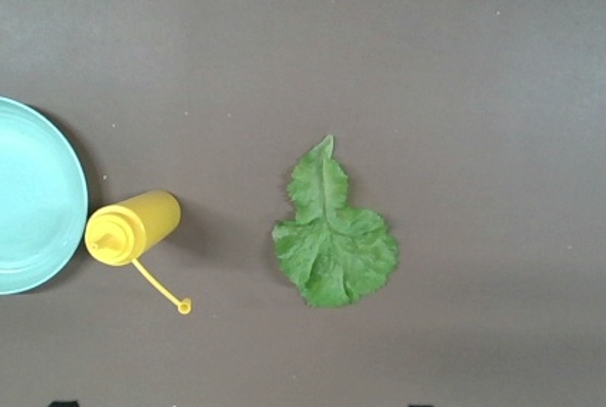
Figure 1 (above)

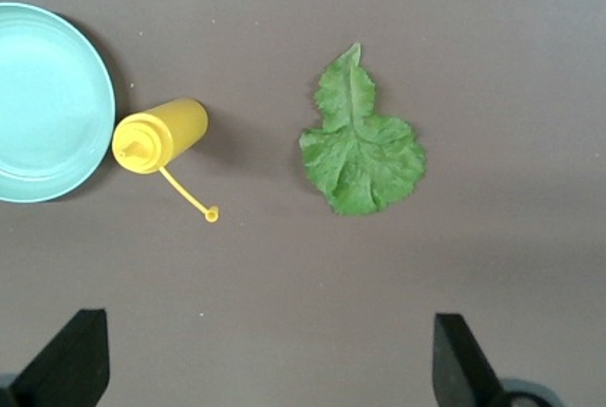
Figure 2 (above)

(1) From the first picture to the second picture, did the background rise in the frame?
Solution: yes
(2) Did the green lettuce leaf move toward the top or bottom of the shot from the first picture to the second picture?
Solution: top
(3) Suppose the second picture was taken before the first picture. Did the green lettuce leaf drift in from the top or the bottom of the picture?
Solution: the top
